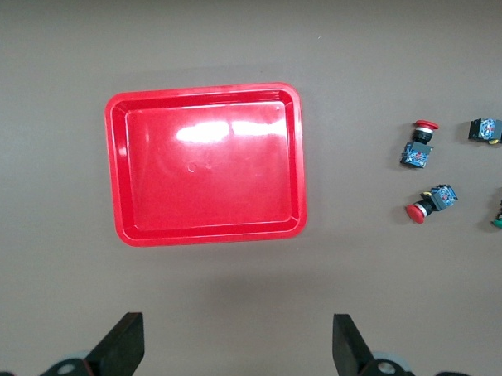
Q: How far does the red tray @ (205,160) sit from the gripper fingertips?
A: roughly 43.5cm
